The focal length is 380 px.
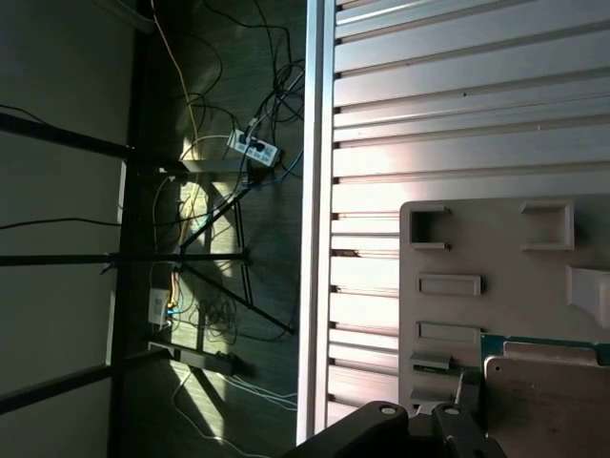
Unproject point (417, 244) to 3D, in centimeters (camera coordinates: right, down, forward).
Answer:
(8.4, 0.8, 28.0)

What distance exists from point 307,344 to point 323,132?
21.2cm

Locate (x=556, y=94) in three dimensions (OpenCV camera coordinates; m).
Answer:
(0.205, -0.114, 0.304)

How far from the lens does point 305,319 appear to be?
0.377 metres

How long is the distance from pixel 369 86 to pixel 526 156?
0.516ft

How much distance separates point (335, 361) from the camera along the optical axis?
36.9cm

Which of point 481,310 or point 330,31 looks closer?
point 481,310

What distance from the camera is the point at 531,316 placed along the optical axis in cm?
25.9

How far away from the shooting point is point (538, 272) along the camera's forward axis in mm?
256

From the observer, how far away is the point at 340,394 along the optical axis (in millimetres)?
362

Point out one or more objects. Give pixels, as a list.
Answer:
- green memory stick (543, 346)

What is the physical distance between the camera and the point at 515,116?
1.047ft

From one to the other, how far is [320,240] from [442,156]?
0.138 meters

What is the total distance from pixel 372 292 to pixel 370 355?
60 millimetres

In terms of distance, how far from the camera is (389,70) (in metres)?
0.369

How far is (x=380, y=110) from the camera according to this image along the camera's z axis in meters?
0.368

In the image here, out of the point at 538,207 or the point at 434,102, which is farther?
the point at 434,102
